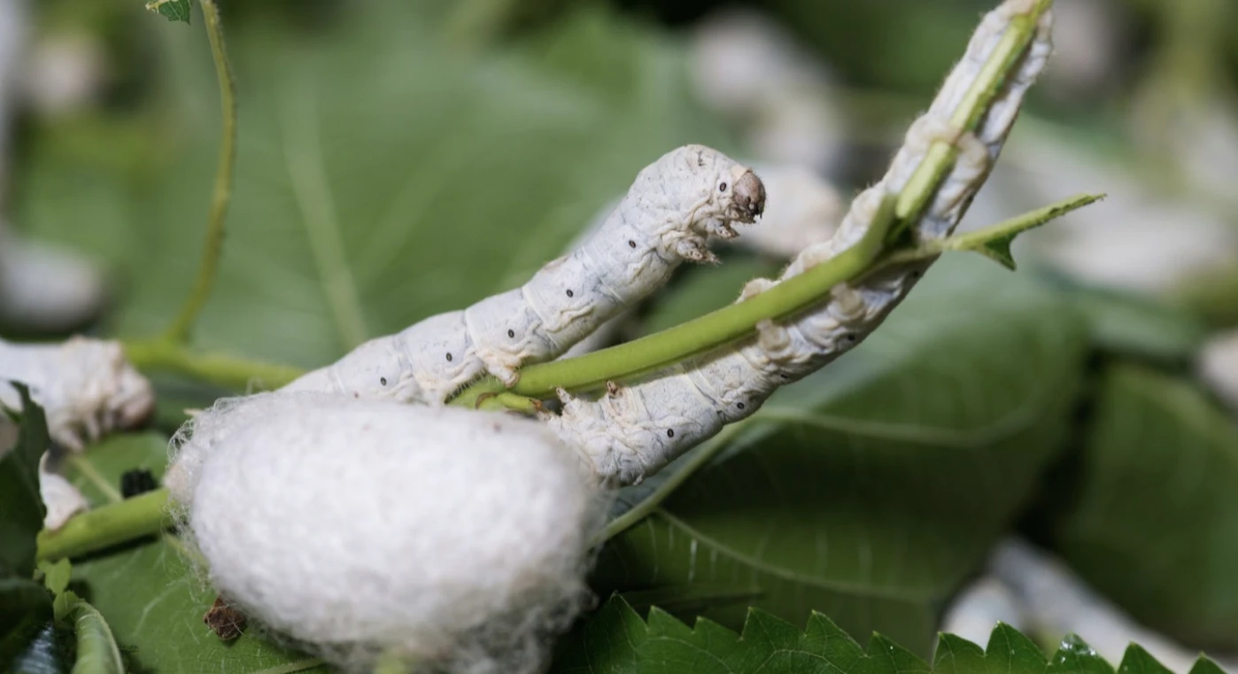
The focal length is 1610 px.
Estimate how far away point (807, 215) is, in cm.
18.3
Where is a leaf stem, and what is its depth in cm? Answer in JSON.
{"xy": [693, 329], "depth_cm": 12.0}
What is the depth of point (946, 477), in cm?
17.5
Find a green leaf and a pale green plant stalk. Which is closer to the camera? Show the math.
Green leaf: at (870, 468), depth: about 16.5 cm
Pale green plant stalk: at (158, 499), depth: about 13.5 cm
Compare the depths: 13.5 < 16.5
Answer: pale green plant stalk
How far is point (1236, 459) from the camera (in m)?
0.216
